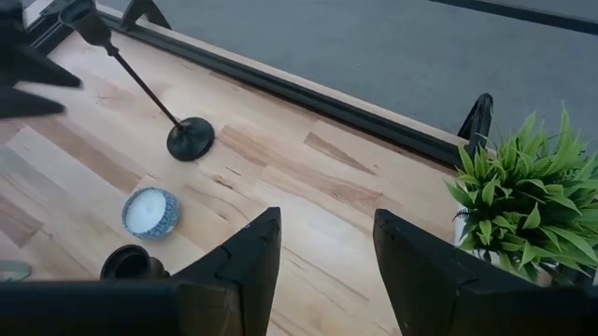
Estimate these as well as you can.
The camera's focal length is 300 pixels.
[request] How far off are the gripper fingertips from the small potted plant located at <528, 200>?
[A] 17 centimetres [B] 35 centimetres
[reply] A
